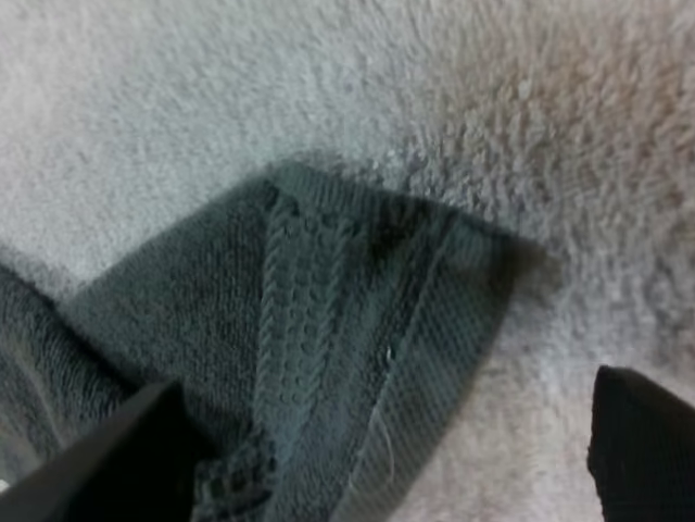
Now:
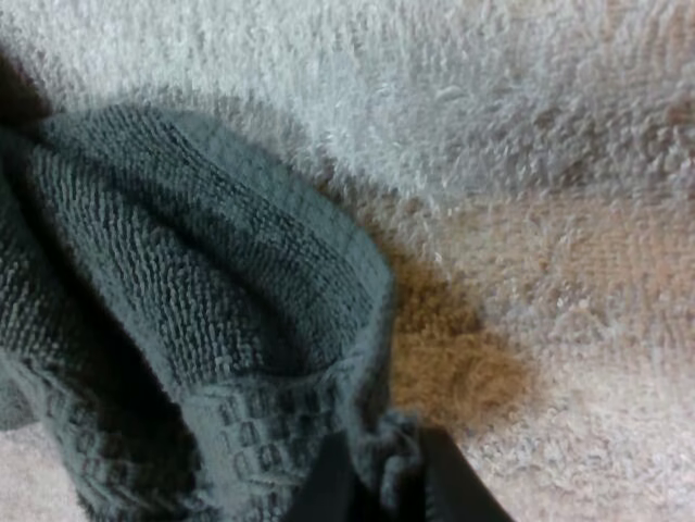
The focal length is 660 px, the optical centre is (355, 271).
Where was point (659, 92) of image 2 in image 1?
out of view
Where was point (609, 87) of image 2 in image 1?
out of view
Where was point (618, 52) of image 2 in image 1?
out of view
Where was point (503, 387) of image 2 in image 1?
out of view
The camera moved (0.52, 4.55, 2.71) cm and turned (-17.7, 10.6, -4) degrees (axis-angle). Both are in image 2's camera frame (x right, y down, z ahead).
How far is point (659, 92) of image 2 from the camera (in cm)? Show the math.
In image 1: out of view, so can't triangulate
Depth by eye ≈ 12.4 cm
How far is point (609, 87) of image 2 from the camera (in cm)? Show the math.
In image 1: out of view, so can't triangulate
Depth by eye ≈ 12.8 cm
